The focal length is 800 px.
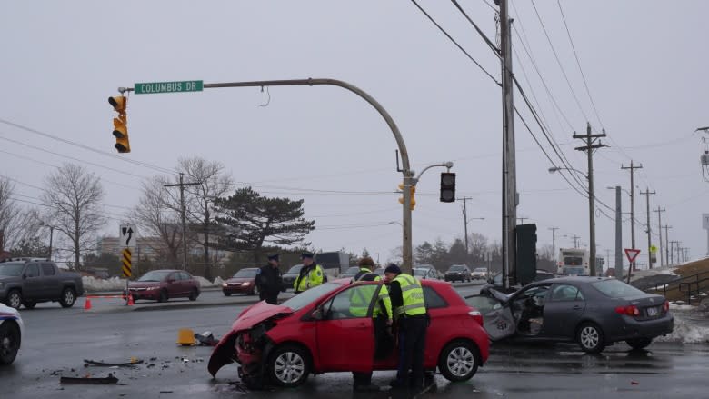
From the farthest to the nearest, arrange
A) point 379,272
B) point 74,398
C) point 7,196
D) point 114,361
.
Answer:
point 7,196
point 379,272
point 114,361
point 74,398

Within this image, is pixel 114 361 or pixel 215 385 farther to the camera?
pixel 114 361

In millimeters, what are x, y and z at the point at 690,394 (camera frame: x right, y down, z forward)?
(4243, 2469, 10133)

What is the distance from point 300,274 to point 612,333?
5883 millimetres

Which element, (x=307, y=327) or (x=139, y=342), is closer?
(x=307, y=327)

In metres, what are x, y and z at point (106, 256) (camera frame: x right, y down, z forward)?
(-24.57, 5.68, 79.56)

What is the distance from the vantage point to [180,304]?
29922mm

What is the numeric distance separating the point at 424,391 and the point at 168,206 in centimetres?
6978

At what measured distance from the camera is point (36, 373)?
1199cm

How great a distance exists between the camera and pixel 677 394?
10.2 metres

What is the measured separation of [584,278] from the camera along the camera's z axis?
15875mm

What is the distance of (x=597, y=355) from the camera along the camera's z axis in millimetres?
14867

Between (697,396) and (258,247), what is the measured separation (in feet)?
210

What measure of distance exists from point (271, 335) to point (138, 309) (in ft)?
59.1

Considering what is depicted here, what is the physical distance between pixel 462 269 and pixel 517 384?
55.2 meters

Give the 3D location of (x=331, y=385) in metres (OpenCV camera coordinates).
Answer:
(-0.32, 2.57, 11.05)

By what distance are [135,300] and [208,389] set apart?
23.6 metres

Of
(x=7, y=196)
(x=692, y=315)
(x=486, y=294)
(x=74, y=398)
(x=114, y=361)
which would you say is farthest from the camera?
(x=7, y=196)

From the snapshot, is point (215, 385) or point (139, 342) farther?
point (139, 342)

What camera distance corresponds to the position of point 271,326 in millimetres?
10672

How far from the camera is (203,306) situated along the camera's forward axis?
29547 mm

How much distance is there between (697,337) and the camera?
56.3ft

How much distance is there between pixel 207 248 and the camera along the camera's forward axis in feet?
244
